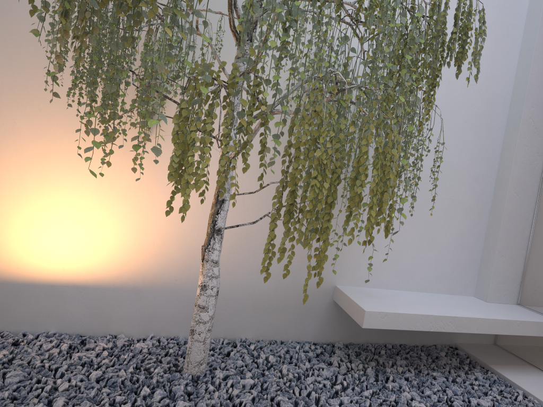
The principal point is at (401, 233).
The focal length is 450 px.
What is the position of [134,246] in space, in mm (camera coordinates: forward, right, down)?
(2662, -1563, 78)

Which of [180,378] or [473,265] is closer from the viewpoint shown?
[180,378]

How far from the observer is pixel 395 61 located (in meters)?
2.00

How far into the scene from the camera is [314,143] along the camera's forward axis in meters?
1.47

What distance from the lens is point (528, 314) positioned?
10.5 ft

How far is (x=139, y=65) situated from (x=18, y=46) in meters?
0.60

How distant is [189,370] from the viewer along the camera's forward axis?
90.5 inches

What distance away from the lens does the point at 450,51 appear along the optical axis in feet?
6.46

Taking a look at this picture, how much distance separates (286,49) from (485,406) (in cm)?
206

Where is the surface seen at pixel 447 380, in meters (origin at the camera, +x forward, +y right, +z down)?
(2.83, 0.34, 0.93)

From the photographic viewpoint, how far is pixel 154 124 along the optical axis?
47.9 inches

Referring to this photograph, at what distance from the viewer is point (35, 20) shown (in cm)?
237

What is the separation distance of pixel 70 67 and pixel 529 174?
289 cm

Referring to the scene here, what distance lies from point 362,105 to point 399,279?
1.53 metres

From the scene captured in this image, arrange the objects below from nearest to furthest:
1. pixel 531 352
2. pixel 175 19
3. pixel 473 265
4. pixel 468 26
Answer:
pixel 175 19 → pixel 468 26 → pixel 531 352 → pixel 473 265

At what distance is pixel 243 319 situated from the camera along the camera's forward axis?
295 centimetres

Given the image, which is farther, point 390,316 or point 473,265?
point 473,265

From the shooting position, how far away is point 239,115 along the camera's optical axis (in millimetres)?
1530

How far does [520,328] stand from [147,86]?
98.8 inches

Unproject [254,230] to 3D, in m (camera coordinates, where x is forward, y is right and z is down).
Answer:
(2.91, -0.93, -0.02)

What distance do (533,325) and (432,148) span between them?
1.46 meters

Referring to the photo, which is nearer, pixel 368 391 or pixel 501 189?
pixel 368 391

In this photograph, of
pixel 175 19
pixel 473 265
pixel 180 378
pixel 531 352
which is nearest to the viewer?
pixel 175 19
